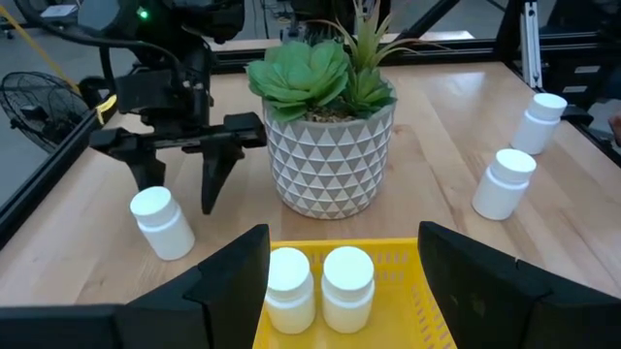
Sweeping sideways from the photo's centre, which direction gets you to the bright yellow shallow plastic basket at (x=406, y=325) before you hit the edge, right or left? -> right
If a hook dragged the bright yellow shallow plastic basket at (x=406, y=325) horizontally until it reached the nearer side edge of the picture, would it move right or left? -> right
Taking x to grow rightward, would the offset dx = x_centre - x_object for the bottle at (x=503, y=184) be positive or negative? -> negative
